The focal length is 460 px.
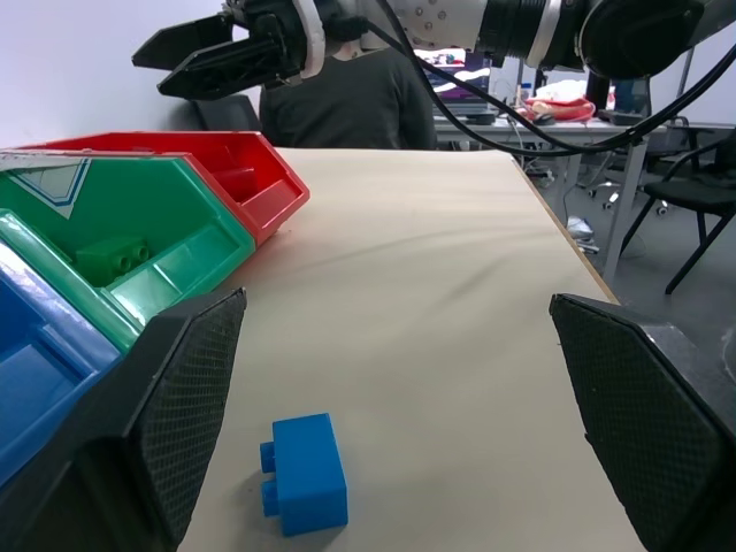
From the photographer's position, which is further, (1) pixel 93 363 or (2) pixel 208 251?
(2) pixel 208 251

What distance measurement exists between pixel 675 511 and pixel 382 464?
107 millimetres

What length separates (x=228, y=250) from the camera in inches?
10.02

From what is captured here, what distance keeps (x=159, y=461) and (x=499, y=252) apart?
1.023 feet

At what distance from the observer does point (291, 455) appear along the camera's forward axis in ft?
0.454

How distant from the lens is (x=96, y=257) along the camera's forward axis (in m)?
0.253

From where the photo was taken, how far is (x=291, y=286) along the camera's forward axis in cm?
28.7

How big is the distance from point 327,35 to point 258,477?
10.91 inches

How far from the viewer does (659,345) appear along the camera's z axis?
0.069m

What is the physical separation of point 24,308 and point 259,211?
17.3 centimetres

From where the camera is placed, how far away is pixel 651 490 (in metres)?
0.067

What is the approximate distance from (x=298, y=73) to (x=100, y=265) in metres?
0.175

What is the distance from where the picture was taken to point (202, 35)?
0.315m

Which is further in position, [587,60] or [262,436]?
[587,60]

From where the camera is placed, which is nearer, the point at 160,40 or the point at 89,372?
the point at 89,372

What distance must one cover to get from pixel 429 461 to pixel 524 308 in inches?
5.24

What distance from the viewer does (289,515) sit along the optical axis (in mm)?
128

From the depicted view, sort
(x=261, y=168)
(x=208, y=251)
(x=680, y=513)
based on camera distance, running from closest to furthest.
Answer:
(x=680, y=513)
(x=208, y=251)
(x=261, y=168)

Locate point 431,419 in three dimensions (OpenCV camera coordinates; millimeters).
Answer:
(26, 56, 176)

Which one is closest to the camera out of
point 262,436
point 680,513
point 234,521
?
point 680,513

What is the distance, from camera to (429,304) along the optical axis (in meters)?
0.265

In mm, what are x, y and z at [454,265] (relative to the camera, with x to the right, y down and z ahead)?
(64, -9, 320)

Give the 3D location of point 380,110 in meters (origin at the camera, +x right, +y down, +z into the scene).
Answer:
(0.036, -0.379, 1.026)
